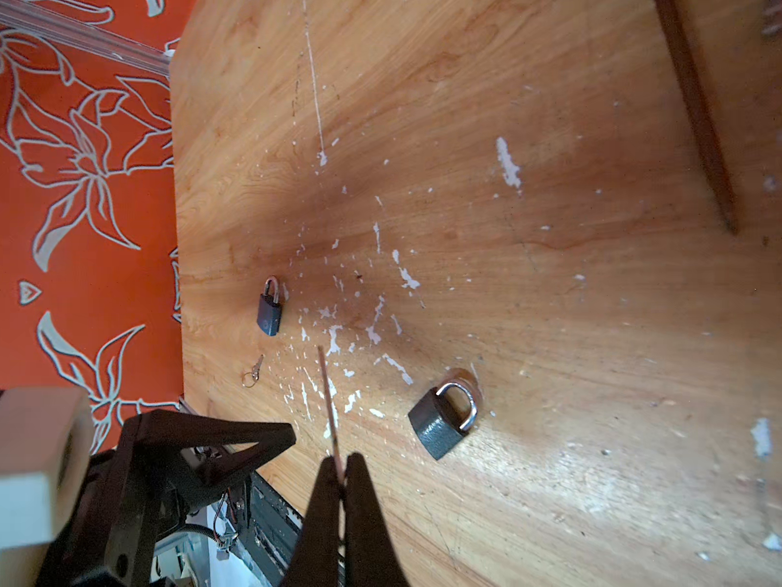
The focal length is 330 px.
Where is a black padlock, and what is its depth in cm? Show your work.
Location: (271, 310)
Edges: (266, 333), (274, 277)
Size in the image = √((274 - 266)² + (333 - 277)²) = 57 px
True size ≈ 6.2 cm
Distance = focal length × true size / size in the image = 330 × 6.2 / 57 = 35.9 cm
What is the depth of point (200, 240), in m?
0.606
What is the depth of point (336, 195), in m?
0.294
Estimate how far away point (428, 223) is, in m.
0.219
